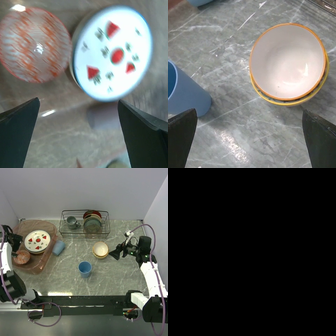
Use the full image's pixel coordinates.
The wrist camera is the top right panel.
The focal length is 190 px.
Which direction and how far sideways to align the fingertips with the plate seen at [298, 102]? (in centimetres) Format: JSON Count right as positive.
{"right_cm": 6.8}
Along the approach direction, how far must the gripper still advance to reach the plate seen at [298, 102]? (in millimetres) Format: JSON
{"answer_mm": 78}
